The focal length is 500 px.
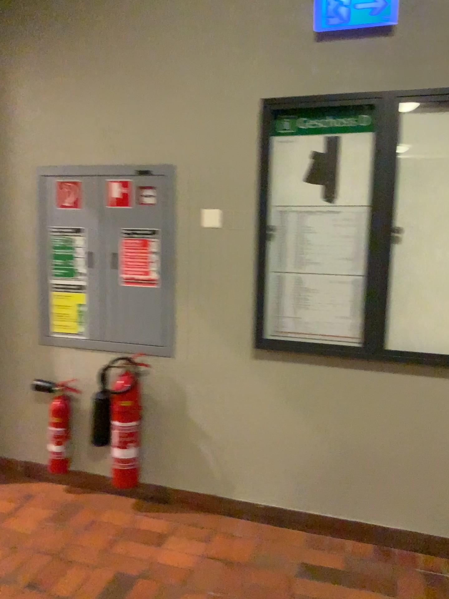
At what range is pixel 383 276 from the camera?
7.11 feet

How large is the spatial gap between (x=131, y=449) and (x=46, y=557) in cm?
62

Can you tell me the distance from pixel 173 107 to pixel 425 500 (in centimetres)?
216

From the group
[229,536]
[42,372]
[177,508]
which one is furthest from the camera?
[42,372]

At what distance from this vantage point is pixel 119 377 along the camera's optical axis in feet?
8.38

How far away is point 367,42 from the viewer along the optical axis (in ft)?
6.84

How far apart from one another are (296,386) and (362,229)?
30.8 inches

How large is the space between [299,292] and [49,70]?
1716mm

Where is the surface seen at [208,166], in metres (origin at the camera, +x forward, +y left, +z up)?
(2.37, 0.07, 0.60)

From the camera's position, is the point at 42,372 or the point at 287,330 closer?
the point at 287,330

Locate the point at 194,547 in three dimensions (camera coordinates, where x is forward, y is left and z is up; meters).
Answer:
(2.24, 0.13, -1.15)

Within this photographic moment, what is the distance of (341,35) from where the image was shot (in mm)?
2105

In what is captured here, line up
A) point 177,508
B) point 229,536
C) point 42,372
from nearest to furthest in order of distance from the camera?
point 229,536, point 177,508, point 42,372

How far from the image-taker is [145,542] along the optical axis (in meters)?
2.27

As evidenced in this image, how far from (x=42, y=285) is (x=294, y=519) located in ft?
5.76

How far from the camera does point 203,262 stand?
7.97ft

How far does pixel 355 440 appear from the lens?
2.29 meters

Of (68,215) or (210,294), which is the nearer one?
(210,294)

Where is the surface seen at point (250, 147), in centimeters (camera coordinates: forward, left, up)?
(231, -12, 68)

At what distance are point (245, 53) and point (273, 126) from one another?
370 millimetres

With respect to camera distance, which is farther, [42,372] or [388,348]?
[42,372]

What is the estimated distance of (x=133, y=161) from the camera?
2.46 m

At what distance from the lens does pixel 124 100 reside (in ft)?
8.09
